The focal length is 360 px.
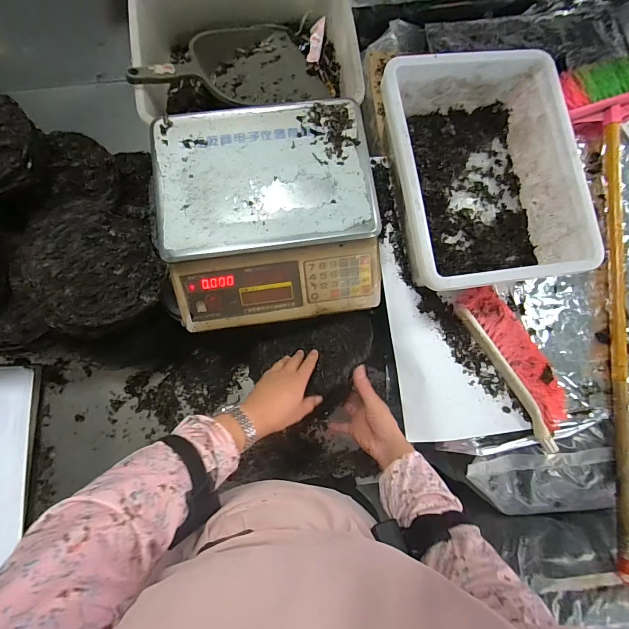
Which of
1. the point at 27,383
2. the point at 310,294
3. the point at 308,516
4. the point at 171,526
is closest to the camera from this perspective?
the point at 171,526

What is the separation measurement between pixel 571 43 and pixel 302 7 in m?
0.556

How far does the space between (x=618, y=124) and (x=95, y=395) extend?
1.159 m

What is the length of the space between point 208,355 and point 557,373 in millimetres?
673

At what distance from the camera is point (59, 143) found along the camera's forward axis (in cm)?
71.0

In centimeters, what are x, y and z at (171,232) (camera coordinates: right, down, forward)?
(-20.9, -11.9, 52.5)

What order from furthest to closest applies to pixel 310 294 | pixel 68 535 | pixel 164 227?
pixel 310 294
pixel 164 227
pixel 68 535

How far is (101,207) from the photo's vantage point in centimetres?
57.7

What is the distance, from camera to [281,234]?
1.747 ft

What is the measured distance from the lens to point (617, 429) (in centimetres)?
62.2

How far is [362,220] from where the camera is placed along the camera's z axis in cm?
53.7

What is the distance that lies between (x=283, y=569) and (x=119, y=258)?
0.507 m

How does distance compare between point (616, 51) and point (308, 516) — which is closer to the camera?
point (308, 516)

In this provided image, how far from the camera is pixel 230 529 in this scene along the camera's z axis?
0.399 metres

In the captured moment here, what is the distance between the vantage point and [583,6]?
771 millimetres

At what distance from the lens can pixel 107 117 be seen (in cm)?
92.8

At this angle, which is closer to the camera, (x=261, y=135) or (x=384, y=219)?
(x=261, y=135)

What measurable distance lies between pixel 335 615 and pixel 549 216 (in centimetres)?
64.9

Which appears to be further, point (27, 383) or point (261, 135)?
point (27, 383)

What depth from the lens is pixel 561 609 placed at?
0.584 metres

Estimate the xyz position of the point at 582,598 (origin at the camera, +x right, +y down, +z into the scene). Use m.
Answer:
(0.437, 0.463, 0.587)

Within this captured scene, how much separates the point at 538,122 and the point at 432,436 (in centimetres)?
55.7

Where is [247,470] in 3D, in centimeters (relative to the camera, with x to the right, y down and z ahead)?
(-13.9, 32.5, 75.1)
